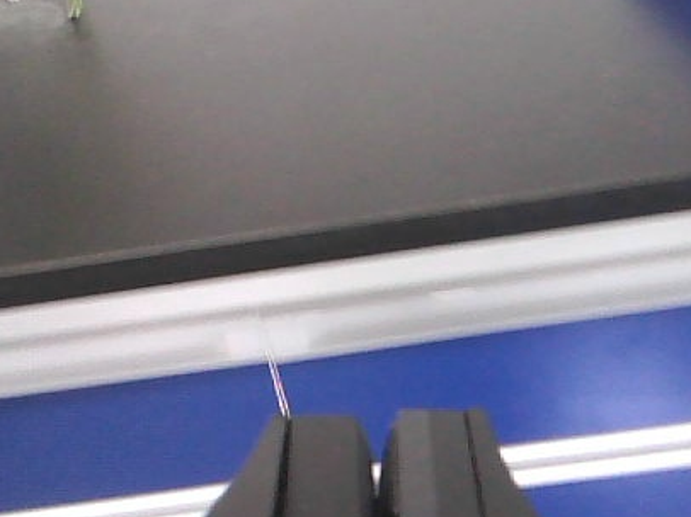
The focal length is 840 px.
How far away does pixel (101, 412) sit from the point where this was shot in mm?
507 millimeters.
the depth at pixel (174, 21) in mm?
673 millimeters.
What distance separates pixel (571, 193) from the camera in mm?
401 millimeters.
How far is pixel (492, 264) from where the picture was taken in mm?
433 millimeters.
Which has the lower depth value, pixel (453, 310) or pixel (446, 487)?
Pixel (446, 487).
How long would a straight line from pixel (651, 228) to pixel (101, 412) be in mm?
329 millimeters.
